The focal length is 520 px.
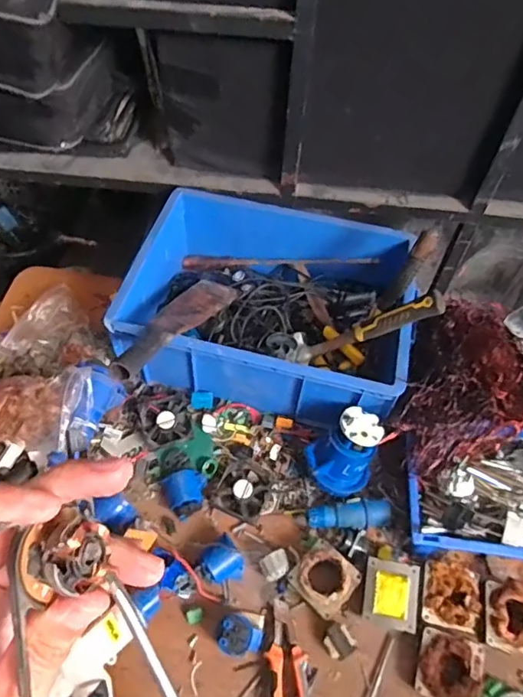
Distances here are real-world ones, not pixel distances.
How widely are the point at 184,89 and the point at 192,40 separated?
3.33 inches

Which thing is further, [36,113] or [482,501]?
[36,113]

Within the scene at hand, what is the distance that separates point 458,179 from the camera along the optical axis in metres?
1.00

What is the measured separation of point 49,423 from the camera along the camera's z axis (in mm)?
807

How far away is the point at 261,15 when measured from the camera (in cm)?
77.0

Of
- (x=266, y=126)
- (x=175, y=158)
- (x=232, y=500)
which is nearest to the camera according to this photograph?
(x=232, y=500)

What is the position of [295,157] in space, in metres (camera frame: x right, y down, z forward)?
(0.064, -0.355, 0.965)

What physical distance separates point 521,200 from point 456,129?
0.22 m

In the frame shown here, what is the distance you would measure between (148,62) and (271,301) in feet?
1.73

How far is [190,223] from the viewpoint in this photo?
1082mm

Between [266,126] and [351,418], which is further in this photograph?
[266,126]

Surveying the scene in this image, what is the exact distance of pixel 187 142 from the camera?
101.5 cm

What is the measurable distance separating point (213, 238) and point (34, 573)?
0.98 meters

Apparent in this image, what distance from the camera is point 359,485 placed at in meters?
0.87

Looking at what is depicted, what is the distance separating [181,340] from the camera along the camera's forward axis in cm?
81.9

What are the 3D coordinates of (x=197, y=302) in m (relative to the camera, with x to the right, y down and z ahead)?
(-0.115, -0.083, 0.944)

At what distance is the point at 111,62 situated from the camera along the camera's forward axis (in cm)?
99.6

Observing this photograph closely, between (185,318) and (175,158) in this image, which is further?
(175,158)

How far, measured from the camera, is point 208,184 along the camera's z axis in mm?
1040

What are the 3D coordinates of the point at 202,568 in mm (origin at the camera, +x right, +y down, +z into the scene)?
(-86, 321, 776)

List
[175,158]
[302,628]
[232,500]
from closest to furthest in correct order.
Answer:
[302,628], [232,500], [175,158]

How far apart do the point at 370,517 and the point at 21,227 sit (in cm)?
159.5

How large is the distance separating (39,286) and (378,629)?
888mm
